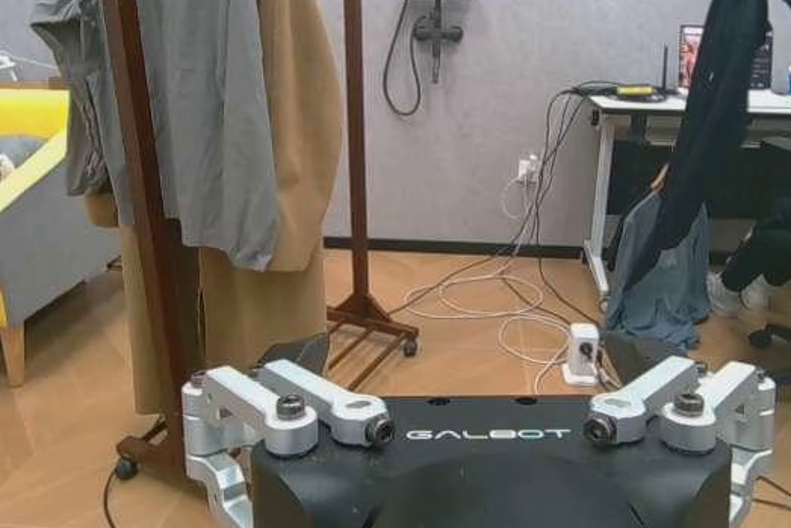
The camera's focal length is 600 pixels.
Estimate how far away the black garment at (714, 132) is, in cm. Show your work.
Real size ≈ 13.2 cm
Endpoints: (683, 123), (742, 141)
Size in pixels = √((742 - 683)² + (141 - 123)²) = 62 px
Depth = focal length × real size / size in pixels = 600 × 13.2 / 62 = 127.7 cm
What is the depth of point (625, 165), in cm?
224.3
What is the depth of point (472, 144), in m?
2.457
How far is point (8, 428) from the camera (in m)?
1.477
